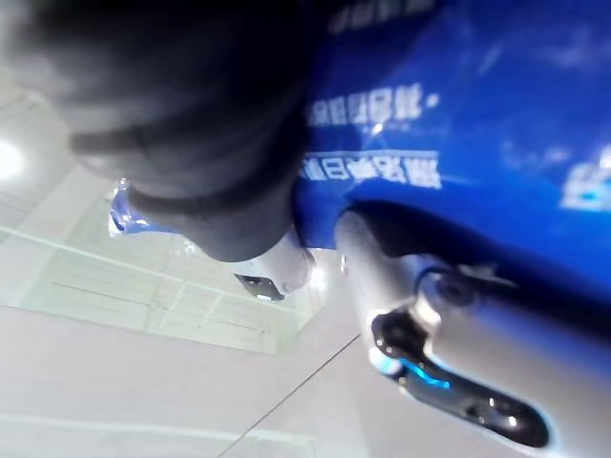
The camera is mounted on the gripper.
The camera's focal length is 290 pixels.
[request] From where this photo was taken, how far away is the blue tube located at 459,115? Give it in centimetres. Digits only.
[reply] 7.4
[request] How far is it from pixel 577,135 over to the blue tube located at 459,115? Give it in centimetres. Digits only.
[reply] 2.4
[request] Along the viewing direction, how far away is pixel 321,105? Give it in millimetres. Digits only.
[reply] 88
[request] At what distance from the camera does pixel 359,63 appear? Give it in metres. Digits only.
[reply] 0.078
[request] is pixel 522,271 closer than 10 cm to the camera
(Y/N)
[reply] Y
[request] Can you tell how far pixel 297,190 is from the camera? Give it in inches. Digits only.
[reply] 3.5
